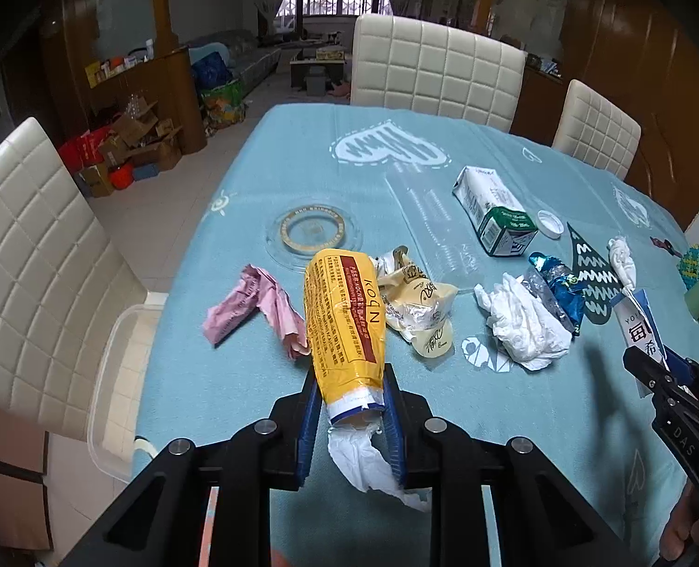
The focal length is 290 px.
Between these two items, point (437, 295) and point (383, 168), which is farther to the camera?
point (383, 168)

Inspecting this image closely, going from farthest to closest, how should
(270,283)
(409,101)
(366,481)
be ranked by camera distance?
(409,101) → (270,283) → (366,481)

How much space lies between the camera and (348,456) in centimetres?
9.7

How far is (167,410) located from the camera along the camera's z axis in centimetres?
15.4

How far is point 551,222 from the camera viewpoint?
288 mm

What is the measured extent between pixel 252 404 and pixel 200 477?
0.367 feet

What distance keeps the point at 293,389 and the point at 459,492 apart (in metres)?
0.140

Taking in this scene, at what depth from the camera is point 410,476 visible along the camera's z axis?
59mm

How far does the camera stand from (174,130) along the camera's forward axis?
1540 millimetres

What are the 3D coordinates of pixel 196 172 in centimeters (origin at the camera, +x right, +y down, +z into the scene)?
(-101.8, -76.2, 162.3)

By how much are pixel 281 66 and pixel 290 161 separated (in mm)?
4328

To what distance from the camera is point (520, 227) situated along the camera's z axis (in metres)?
0.224

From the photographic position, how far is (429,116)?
1.494ft

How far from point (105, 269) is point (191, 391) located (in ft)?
1.451

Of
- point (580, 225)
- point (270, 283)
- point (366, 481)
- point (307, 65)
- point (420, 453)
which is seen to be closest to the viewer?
point (420, 453)

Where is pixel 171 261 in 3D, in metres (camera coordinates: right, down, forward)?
(-0.852, -0.117, 1.183)

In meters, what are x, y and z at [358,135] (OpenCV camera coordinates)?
(0.012, -0.216, 0.377)

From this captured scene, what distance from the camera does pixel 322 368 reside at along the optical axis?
4.35 inches

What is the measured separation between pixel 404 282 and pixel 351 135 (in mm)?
280

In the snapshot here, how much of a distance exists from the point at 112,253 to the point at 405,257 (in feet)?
1.795

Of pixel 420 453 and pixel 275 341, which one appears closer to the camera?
pixel 420 453

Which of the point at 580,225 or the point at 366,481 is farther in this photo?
the point at 580,225

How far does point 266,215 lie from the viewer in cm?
26.5
